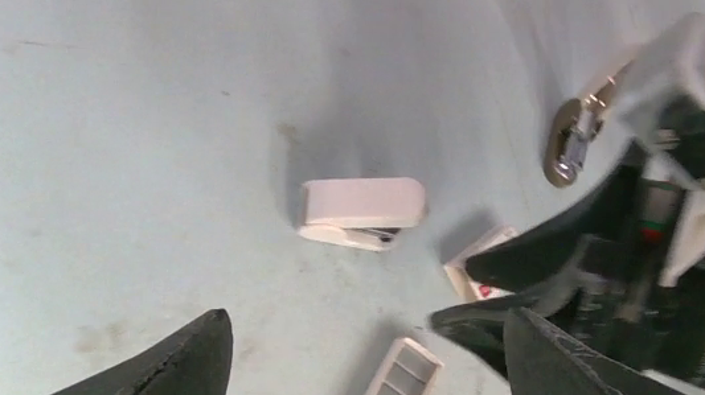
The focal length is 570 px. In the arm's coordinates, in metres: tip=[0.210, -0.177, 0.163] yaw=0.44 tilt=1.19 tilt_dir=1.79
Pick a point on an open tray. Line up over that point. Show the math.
Open tray: pixel (397, 391)
Spot straight below the gripper: (222, 358)
Gap right in the image: about 0.098 m
Gap up in the image: about -0.015 m
Image right, in the arm's axes = (cos(yaw), sin(yaw)) = (cos(0.44), sin(0.44)) = (0.905, 0.426)
Image up, in the arm's axes = (-sin(yaw), cos(yaw)) = (-0.426, 0.905)
Move = gap right * image right + gap up * image up = 0.098 * (0.905, 0.426) + (-0.015) * (-0.426, 0.905) = (0.095, 0.028) m
New position = tip + move = (0.210, -0.177) + (0.095, 0.028) = (0.305, -0.149) m
Length of the move = sqrt(0.095^2 + 0.028^2) = 0.099 m
Lined up to begin with (within 0.02 m)? 0.099 >= 0.02, so no
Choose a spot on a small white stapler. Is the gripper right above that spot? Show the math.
Small white stapler: pixel (363, 212)
Spot straight below the gripper: (222, 358)
Gap right in the image: about 0.055 m
Gap up in the image: about 0.072 m
Image right, in the arm's axes = (cos(yaw), sin(yaw)) = (cos(0.44), sin(0.44)) = (0.905, 0.426)
Image up, in the arm's axes = (-sin(yaw), cos(yaw)) = (-0.426, 0.905)
Move = gap right * image right + gap up * image up = 0.055 * (0.905, 0.426) + 0.072 * (-0.426, 0.905) = (0.019, 0.089) m
New position = tip + move = (0.210, -0.177) + (0.019, 0.089) = (0.229, -0.088) m
Length of the move = sqrt(0.019^2 + 0.089^2) = 0.091 m
Lined up (within 0.02 m)? 0.091 >= 0.02, so no
